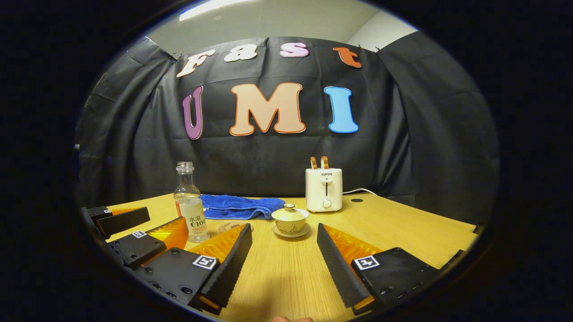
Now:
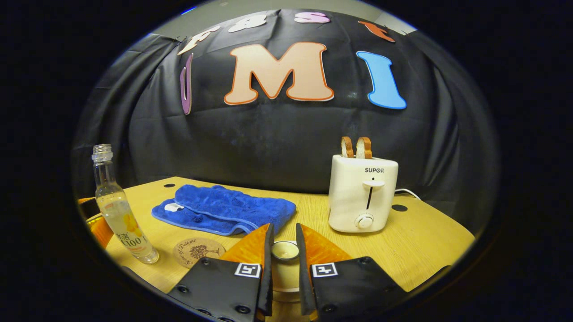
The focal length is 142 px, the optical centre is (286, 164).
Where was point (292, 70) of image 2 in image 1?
[277, 110]
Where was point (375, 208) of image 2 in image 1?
[331, 195]
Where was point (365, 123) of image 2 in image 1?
[327, 146]
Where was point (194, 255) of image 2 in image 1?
[235, 229]
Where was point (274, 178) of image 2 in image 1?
[266, 187]
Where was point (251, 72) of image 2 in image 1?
[249, 110]
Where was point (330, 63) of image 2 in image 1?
[304, 101]
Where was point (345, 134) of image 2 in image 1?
[313, 154]
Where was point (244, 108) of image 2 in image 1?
[244, 137]
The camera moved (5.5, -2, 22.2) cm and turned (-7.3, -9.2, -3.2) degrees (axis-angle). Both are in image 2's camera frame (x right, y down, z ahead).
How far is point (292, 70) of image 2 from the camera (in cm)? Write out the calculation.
In image 1: (277, 110)
Lens distortion: too large to triangulate
Depth ≈ 38.5 cm
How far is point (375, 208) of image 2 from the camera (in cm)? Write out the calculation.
In image 1: (331, 195)
Lens distortion: too large to triangulate
Depth ≈ 21.7 cm
